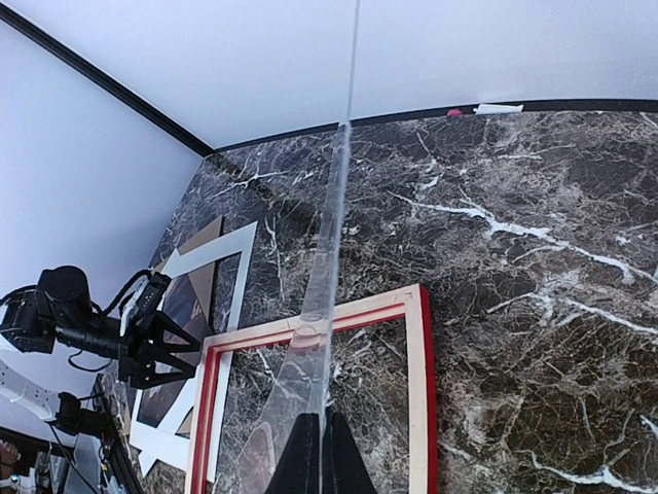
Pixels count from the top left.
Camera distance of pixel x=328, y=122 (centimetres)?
Somewhere near 59.0 centimetres.
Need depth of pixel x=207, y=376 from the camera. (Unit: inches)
Roughly 18.1 inches.
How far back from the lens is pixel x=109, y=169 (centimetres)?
Maybe 80.8 centimetres.
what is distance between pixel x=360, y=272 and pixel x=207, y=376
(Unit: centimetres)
Close to 26.7 centimetres.
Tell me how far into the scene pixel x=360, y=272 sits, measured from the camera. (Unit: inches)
Maybe 15.0 inches.
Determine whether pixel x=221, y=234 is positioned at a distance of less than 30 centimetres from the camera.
no
